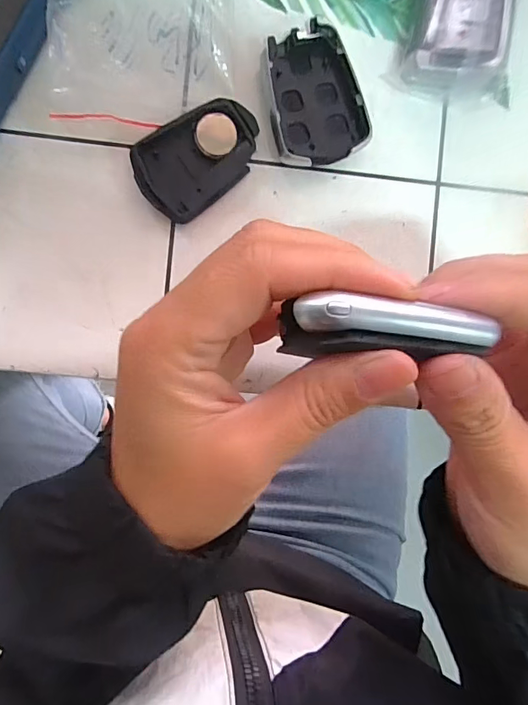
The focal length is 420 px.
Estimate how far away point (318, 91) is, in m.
0.18
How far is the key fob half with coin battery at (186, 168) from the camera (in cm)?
18.5
